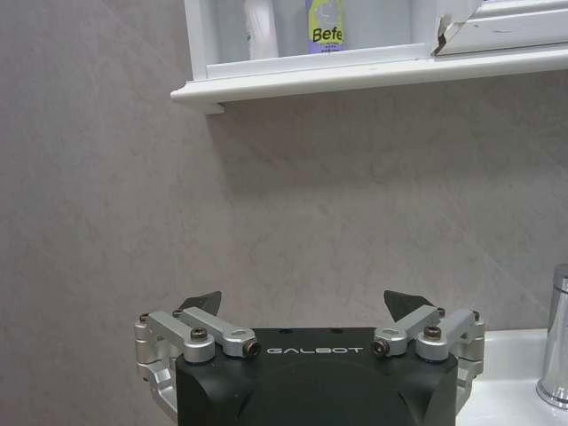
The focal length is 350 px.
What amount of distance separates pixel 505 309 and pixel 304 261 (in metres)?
0.320

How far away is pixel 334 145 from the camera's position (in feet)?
1.690

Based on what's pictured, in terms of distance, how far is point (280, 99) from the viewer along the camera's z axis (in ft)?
1.671

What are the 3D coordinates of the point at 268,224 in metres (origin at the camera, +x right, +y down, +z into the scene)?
(-0.026, 0.011, 0.543)

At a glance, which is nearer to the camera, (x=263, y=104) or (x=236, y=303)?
(x=263, y=104)

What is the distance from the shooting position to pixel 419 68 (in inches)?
14.69

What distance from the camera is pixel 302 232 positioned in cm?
54.1

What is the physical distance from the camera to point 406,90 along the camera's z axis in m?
0.495

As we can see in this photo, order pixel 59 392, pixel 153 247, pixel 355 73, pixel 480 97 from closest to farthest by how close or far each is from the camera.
pixel 355 73 < pixel 480 97 < pixel 153 247 < pixel 59 392

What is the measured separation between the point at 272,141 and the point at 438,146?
0.792 feet

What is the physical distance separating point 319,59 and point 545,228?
41.4 cm

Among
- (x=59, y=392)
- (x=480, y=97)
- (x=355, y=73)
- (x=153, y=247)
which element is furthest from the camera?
(x=59, y=392)

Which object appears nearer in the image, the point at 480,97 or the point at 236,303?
the point at 480,97

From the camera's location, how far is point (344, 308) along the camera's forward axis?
557mm

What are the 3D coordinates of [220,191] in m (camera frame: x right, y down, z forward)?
(-0.099, -0.041, 0.539)

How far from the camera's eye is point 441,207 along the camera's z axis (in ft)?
1.700

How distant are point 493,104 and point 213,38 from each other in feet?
1.299

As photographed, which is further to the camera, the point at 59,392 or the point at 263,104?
the point at 59,392

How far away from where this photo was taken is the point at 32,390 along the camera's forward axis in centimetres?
62.4

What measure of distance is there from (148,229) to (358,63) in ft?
1.294

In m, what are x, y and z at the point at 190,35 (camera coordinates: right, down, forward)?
(-0.111, -0.213, 0.406)

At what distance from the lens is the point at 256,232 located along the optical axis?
0.546 meters

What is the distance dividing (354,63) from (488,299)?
0.409 metres
